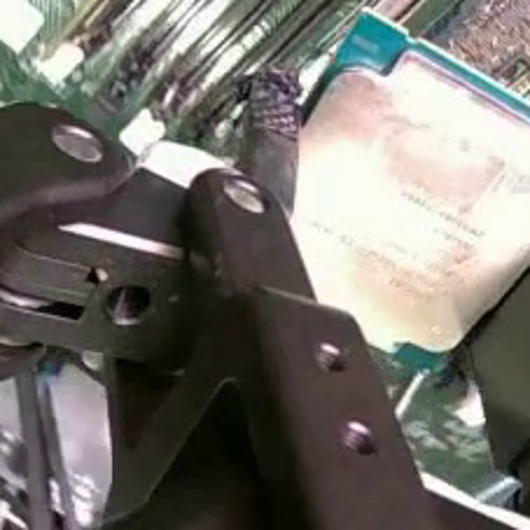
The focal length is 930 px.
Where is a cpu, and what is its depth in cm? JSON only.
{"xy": [458, 169], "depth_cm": 14.0}
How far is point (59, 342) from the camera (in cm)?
10.2
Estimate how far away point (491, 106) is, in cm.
13.9
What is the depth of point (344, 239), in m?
0.15
